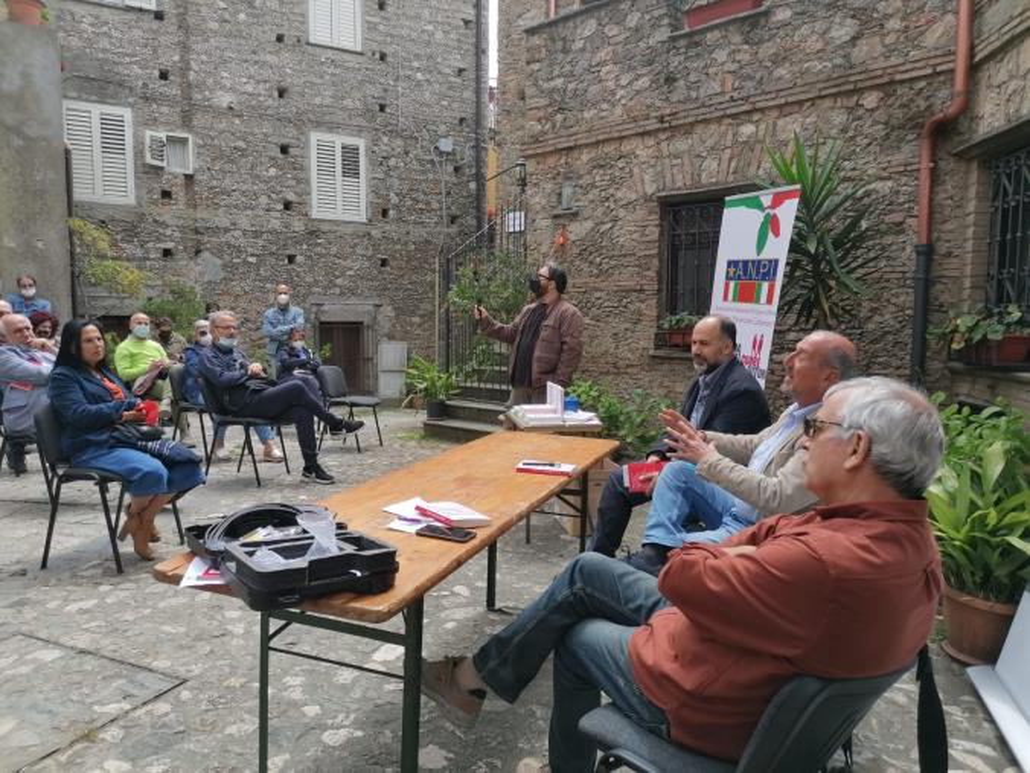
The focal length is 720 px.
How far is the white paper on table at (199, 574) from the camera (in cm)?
192.1
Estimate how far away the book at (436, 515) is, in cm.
245.7
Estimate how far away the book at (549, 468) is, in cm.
322.9
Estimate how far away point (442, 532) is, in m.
2.27
